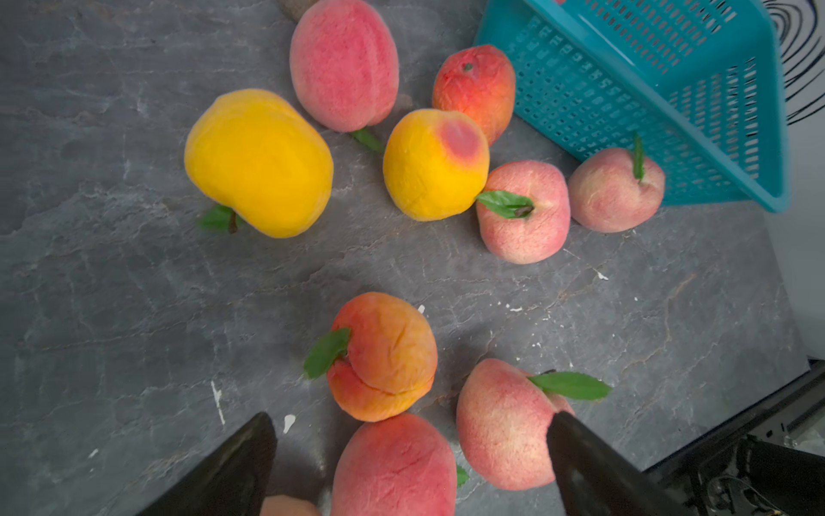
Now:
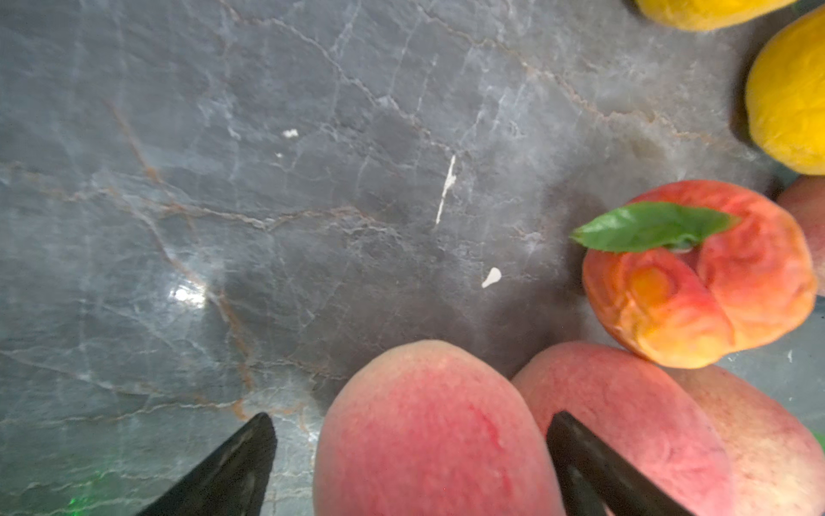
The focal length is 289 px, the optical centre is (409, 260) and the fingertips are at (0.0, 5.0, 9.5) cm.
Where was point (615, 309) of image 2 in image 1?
[344, 405]
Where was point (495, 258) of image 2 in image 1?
[282, 410]
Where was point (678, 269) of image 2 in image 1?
[342, 372]
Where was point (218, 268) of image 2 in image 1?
out of view
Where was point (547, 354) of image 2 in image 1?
[349, 446]
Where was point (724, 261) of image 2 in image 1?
[355, 356]
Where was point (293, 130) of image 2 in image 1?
[94, 450]
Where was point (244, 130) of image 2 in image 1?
[62, 474]
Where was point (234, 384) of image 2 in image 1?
out of view
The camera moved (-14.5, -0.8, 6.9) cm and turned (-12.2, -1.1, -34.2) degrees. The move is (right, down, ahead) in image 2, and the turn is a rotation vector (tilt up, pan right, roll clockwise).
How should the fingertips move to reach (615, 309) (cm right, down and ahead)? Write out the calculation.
Match in image 1: (344, 405)
Lens distortion: small
With the camera's turn undone = (344, 405) rotated by (12.2, 1.1, 34.2) degrees = (305, 283)
Disparity in x = 305 − 615 = -310 px
Pixels from centre = 305 − 409 = -104 px
Depth = (focal length × move right − pixels from centre × move ahead) ÷ disparity = (289 × (-14.5) − (-104) × 6.9) ÷ (-310) = (-4190.5 − (-717.6)) ÷ (-310) = -3472.9 ÷ (-310) = 11.2 cm
Right of the camera = (x − centre x) × depth ÷ focal length = (615 − 409) × 11.2 ÷ 289 = 8.0 cm
Down from the camera = (y − centre y) × depth ÷ focal length = (309 − 260) × 11.2 ÷ 289 = 1.9 cm
Offset = (right, down, depth) − fingertips = (8.0, 1.9, 11.2) − (0.0, 5.0, 9.5) = (8.0, -3.1, 1.7) cm
Would the fingertips close on that exact spot? no
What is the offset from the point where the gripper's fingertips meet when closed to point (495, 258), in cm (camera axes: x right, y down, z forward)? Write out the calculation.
Match in image 1: (282, 410)
Lens distortion: small
With the camera's turn undone = (282, 410) rotated by (12.2, 1.1, 34.2) degrees = (254, 254)
Disparity in x = 254 − 495 = -241 px
Pixels from centre = 254 − 409 = -155 px
Depth = (focal length × move right − pixels from centre × move ahead) ÷ disparity = (289 × (-14.5) − (-155) × 6.9) ÷ (-241) = (-4190.5 − (-1069.5)) ÷ (-241) = -3121 ÷ (-241) = 13.0 cm
Right of the camera = (x − centre x) × depth ÷ focal length = (495 − 409) × 13.0 ÷ 289 = 3.9 cm
Down from the camera = (y − centre y) × depth ÷ focal length = (258 − 260) × 13.0 ÷ 289 = -0.1 cm
Offset = (right, down, depth) − fingertips = (3.9, -0.1, 13.0) − (0.0, 5.0, 9.5) = (3.9, -5.1, 3.5) cm
Would the fingertips close on that exact spot? no
